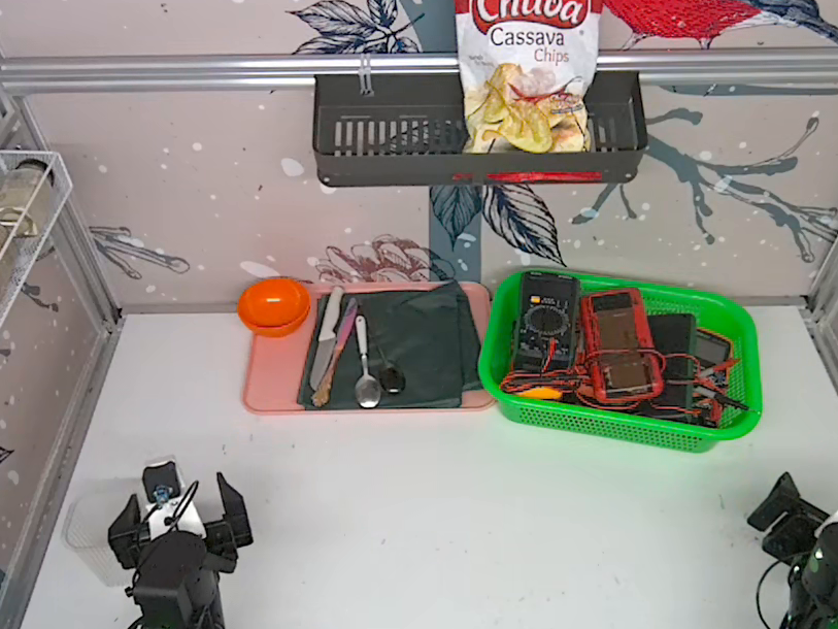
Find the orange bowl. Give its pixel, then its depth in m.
(269, 307), 1.179 m
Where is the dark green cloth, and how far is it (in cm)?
(426, 332), 118.3 cm
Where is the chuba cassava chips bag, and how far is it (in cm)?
(525, 17), 82.9 cm
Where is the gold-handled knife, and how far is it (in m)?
(327, 348), 1.170 m
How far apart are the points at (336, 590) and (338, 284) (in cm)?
52.3
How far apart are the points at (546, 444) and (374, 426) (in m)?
0.250
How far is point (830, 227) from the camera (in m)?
1.197
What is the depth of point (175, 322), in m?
1.232
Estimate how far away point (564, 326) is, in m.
1.029
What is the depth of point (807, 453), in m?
1.061
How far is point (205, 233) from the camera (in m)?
1.171
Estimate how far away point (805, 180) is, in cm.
111.6
